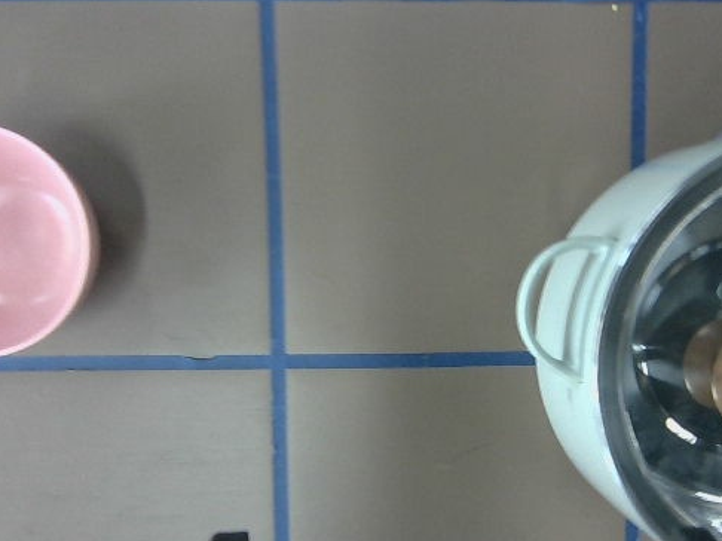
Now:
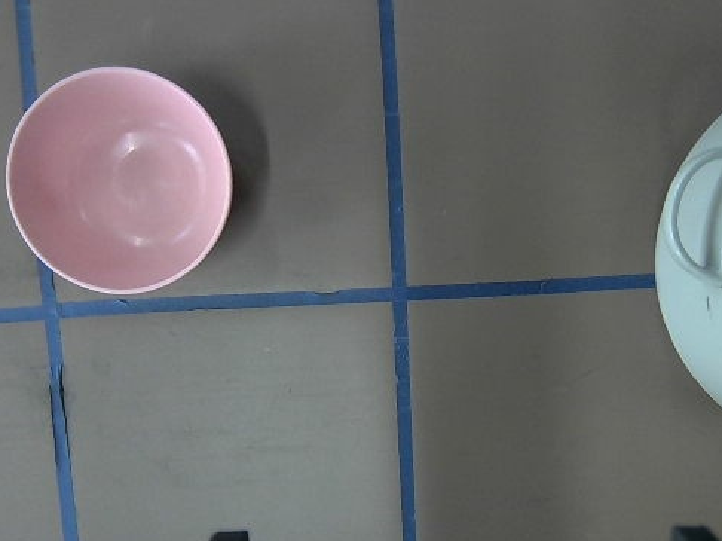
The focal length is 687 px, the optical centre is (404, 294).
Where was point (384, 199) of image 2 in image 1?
[264, 264]
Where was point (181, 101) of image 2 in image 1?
[40, 160]
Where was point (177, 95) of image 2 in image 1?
[36, 154]
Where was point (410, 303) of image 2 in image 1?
[289, 372]
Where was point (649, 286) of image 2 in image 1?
[533, 364]
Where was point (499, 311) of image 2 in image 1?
[381, 382]
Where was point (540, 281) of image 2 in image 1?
[423, 353]
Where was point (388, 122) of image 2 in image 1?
[270, 185]
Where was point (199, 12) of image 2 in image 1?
[79, 67]
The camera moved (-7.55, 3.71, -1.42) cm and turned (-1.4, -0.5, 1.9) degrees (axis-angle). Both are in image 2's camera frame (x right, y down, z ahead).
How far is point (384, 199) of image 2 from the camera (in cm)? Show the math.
In image 1: (264, 264)
Lens distortion: small
With the camera's turn undone = (264, 264) rotated by (1.4, 0.5, -1.9) degrees = (269, 252)
Disparity in x = 269 - 384 = -115 px
Pixels from centre = 269 - 404 = -135 px
Depth = (focal length × move right - pixels from centre × move ahead) / disparity = (687 × (-7.55) - (-135) × (-1.42)) / (-115) = (-5186.85 - 191.7) / (-115) = -5378.55 / (-115) = 46.8 cm
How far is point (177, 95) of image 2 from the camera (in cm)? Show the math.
In image 1: (36, 154)
Lens distortion: small
With the camera's turn undone = (36, 154) rotated by (1.4, 0.5, -1.9) degrees = (37, 149)
Disparity in x = 37 - 177 = -140 px
Pixels from centre = 37 - 404 = -367 px
Depth = (focal length × move right - pixels from centre × move ahead) / disparity = (687 × (-7.55) - (-367) × (-1.42)) / (-140) = (-5186.85 - 521.14) / (-140) = -5707.99 / (-140) = 40.8 cm
